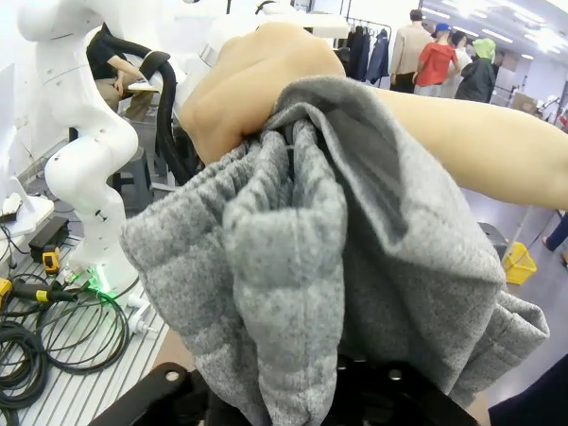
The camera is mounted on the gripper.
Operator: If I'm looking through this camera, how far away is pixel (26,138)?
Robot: Its depth is about 2.425 m.
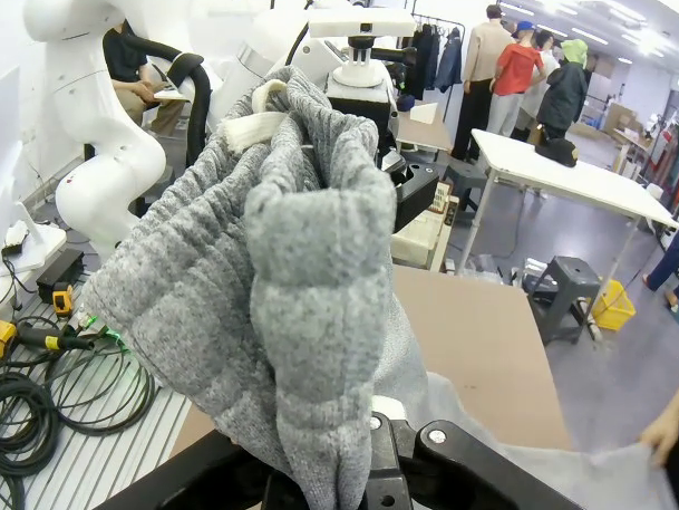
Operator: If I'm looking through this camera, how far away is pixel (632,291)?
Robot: Its depth is about 2.570 m.
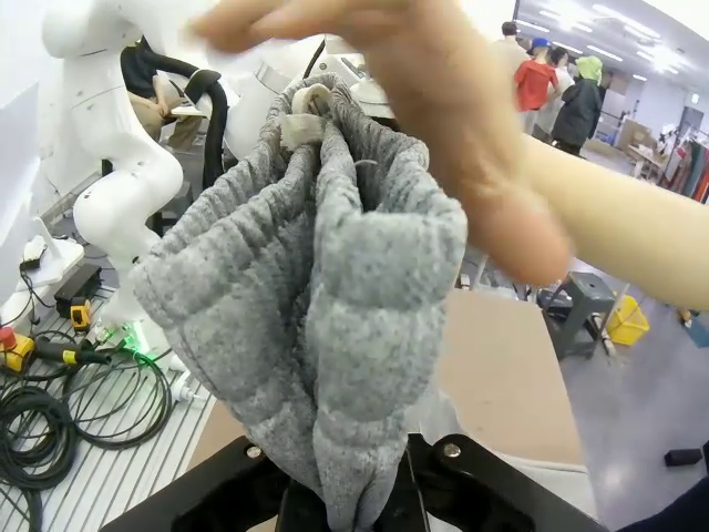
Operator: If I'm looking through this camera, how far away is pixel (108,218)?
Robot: Its depth is about 0.538 m.
